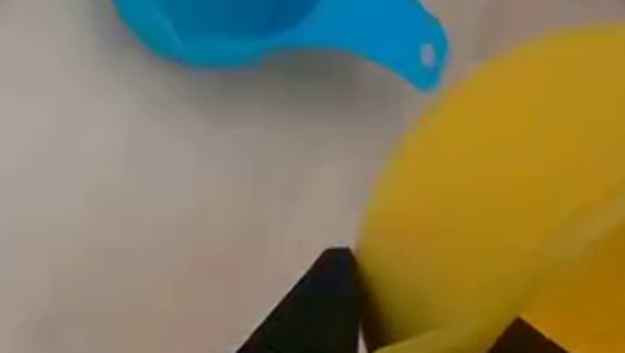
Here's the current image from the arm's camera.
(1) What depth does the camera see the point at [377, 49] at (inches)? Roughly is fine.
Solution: 11 inches
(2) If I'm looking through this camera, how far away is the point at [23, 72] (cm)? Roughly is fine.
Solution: 27 centimeters
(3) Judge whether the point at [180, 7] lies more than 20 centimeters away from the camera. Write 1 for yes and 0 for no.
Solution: 1
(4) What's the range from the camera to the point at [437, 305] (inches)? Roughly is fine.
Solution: 3 inches
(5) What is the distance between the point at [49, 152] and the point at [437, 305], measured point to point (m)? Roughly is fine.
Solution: 0.22 meters
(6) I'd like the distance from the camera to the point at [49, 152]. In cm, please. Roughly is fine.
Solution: 27 centimeters
